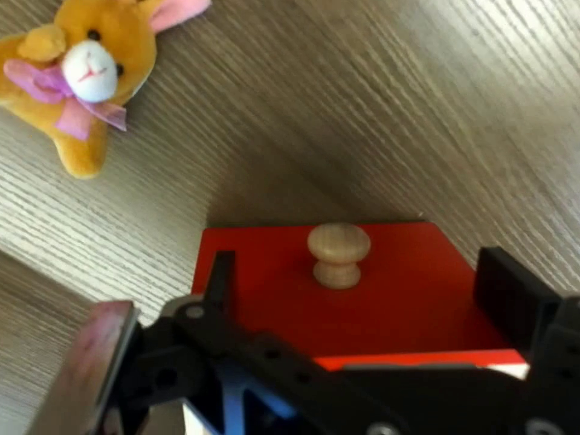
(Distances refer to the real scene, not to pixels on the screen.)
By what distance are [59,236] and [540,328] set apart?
0.214 m

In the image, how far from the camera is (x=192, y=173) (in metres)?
0.211

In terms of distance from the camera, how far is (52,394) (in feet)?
0.277

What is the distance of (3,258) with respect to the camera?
0.231 meters

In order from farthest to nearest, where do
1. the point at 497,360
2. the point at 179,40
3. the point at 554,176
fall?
the point at 554,176, the point at 179,40, the point at 497,360

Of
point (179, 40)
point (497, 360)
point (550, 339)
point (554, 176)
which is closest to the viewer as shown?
point (550, 339)

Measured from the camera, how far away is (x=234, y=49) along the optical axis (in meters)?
0.184

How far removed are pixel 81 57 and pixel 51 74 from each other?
1.5cm

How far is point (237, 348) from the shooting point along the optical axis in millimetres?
92

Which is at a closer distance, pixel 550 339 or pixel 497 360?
pixel 550 339

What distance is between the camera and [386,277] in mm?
180

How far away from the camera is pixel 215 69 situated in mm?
187

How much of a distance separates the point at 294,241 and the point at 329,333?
0.071 meters

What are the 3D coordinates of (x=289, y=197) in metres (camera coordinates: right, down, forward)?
(0.000, -0.010, 0.220)

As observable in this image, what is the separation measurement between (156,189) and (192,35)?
7.4cm

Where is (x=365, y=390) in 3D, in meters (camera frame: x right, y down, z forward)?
(0.015, 0.035, 0.089)

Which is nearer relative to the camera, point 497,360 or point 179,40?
point 497,360

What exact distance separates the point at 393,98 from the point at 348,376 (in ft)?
0.457

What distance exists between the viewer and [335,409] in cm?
7.3

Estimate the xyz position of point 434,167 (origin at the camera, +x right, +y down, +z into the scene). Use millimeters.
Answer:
(70, -24, 216)

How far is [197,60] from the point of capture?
185mm

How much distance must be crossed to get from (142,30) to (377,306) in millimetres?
136

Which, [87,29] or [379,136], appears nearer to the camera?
[87,29]
